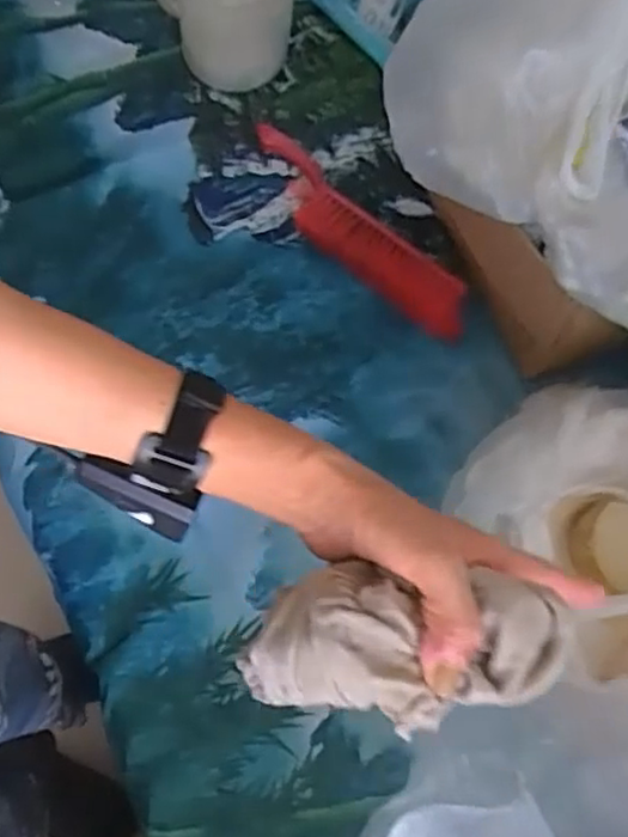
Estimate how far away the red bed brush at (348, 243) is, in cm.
105.9
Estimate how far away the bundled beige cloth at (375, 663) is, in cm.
39.0
